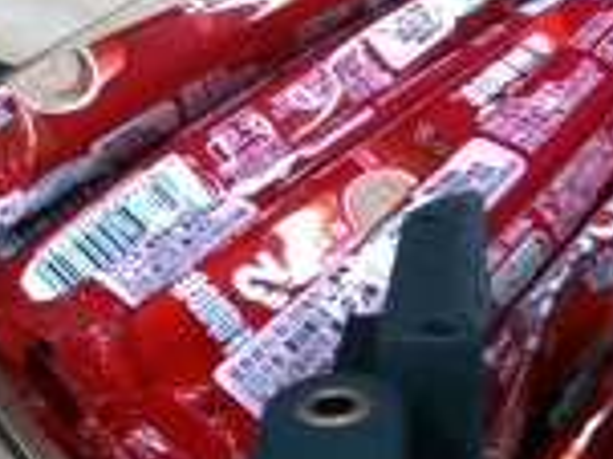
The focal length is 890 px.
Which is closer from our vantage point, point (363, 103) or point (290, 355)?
point (290, 355)

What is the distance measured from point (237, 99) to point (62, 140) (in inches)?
1.27

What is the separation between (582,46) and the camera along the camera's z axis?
14.6cm

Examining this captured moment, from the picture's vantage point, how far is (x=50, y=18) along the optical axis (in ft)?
1.271

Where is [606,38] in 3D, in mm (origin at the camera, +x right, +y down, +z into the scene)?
(52, -33, 146)

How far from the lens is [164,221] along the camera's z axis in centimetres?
15.4

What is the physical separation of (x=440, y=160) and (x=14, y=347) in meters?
0.072

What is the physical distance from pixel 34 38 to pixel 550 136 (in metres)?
0.290

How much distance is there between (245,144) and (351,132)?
0.065 ft

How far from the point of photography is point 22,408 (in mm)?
152

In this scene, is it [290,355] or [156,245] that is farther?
[156,245]

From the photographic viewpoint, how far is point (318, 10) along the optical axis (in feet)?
0.568

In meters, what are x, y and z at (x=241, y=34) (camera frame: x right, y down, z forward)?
(-0.011, -0.036, 0.168)

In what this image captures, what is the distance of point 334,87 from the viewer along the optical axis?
0.169 meters

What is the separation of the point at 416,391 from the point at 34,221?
0.111 meters

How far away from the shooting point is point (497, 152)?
5.25 inches

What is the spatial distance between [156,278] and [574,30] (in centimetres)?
8.2

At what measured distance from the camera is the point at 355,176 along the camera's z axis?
5.42 inches

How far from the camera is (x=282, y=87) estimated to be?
0.170m

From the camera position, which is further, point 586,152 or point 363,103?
point 363,103

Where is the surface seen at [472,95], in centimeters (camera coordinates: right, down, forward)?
(2.8, -2.3, 14.7)
